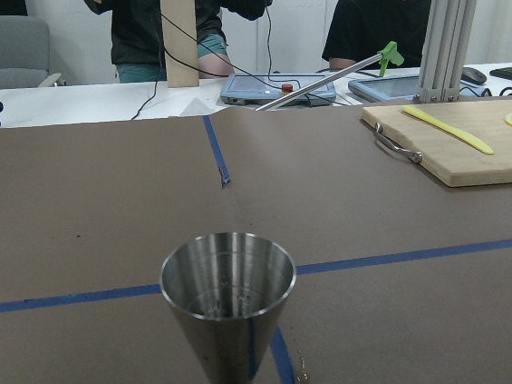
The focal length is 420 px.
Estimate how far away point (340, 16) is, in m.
1.520
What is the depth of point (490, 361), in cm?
24.9
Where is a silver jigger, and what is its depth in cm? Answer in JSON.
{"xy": [227, 283], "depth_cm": 17.3}
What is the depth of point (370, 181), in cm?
46.5
